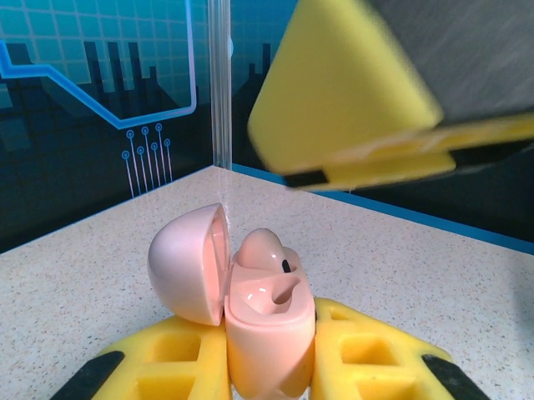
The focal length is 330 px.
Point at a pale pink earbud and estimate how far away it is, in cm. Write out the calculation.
Position in the image: (262, 252)
Edge pixels: (241, 246), (284, 252)
Size in pixels = √((284 - 241)² + (252 - 246)²) = 43 px
Real size ≈ 1.2 cm
Distance = focal length × real size / size in pixels = 330 × 1.2 / 43 = 9.2 cm
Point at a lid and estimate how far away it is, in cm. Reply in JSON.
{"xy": [189, 249], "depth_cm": 6.6}
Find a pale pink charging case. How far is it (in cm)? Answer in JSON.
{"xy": [268, 306], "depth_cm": 7.5}
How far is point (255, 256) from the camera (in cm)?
8.9
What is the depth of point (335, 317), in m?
0.077
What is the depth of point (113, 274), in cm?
45.8
